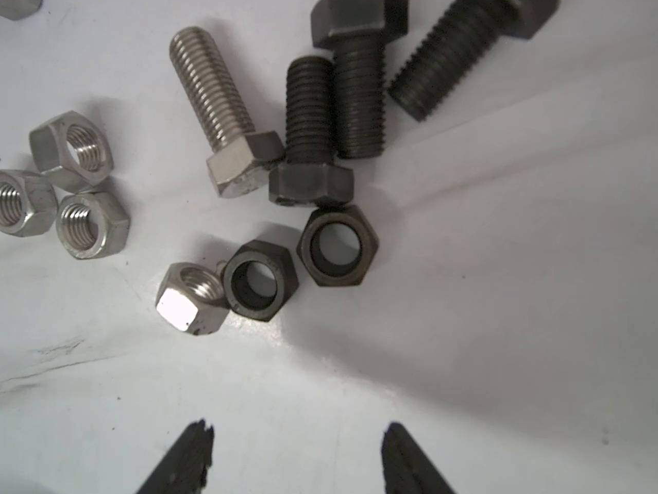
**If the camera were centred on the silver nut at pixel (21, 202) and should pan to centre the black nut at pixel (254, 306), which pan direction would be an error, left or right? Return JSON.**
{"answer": "left"}

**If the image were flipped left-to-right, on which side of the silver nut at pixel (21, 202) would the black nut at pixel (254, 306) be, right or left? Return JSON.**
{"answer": "left"}

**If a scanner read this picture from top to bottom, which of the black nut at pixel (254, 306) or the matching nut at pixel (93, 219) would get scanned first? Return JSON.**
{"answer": "the matching nut"}

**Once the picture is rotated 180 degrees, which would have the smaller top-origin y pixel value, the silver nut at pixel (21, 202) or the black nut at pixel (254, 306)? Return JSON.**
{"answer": "the black nut"}

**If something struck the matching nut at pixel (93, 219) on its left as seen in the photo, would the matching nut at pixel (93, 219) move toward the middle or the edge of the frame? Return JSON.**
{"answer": "the middle"}

